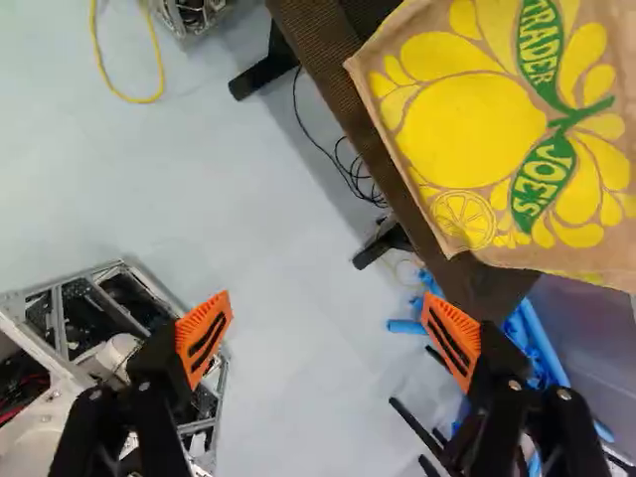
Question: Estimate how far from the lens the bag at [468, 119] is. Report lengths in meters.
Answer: About 0.343 meters.

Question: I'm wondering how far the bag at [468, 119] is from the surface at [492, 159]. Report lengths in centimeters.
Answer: About 7.0 centimeters.

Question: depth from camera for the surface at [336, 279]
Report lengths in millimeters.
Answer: About 1169 millimeters.

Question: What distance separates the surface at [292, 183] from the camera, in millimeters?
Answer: About 1041 millimeters.

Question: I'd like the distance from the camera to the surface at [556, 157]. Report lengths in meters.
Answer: About 0.310 meters.

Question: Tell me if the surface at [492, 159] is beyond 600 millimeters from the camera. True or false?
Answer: False.

